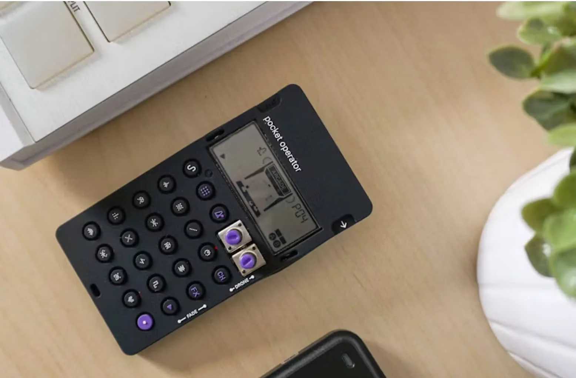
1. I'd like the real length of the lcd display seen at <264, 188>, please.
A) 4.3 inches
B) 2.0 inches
B
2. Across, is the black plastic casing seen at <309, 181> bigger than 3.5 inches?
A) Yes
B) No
B
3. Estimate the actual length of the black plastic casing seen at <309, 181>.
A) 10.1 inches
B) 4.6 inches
B
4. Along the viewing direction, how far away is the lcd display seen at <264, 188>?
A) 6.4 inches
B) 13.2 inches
B
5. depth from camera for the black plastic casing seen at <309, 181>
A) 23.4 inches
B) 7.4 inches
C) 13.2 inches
C
